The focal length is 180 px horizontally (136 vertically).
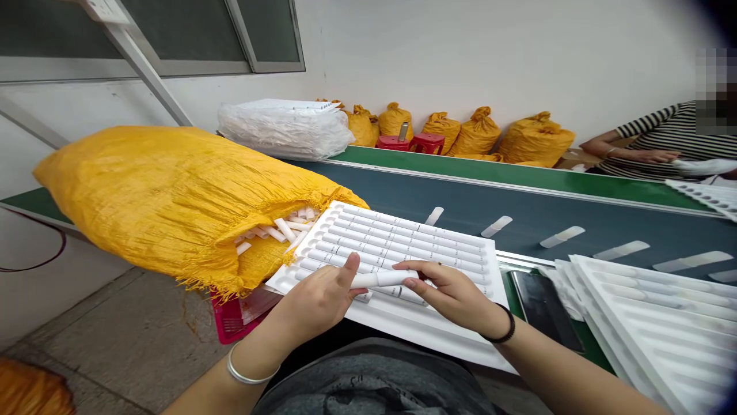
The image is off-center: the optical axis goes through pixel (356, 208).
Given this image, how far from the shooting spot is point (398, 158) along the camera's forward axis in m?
0.952

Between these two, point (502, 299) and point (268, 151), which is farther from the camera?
point (268, 151)

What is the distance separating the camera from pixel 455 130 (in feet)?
6.550

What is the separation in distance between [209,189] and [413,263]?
0.574m

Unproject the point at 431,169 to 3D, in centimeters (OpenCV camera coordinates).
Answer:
(35.0, -24.1, 84.5)

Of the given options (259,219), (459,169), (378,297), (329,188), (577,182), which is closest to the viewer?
(378,297)

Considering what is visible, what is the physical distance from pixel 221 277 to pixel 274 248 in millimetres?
132

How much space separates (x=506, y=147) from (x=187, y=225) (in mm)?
2912

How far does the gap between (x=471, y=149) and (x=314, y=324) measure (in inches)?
105.43

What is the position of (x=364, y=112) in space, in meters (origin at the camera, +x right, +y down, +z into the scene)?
(0.088, -1.587, 2.244)

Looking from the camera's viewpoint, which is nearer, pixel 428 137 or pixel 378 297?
pixel 378 297

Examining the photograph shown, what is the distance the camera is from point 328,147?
81.8cm

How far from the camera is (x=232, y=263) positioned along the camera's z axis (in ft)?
1.260

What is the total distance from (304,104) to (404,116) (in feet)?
5.153

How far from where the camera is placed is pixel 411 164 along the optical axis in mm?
888

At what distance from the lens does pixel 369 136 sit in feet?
6.381

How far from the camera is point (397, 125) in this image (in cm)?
199.6

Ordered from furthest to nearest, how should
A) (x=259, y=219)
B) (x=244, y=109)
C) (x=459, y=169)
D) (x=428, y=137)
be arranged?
1. (x=428, y=137)
2. (x=459, y=169)
3. (x=244, y=109)
4. (x=259, y=219)

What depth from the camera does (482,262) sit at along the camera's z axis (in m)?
0.396

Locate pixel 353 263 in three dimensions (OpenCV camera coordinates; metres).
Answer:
(-0.003, 0.079, 0.195)

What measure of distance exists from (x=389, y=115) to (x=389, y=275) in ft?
7.423

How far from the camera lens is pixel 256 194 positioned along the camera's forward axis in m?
0.512

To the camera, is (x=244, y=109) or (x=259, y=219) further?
(x=244, y=109)
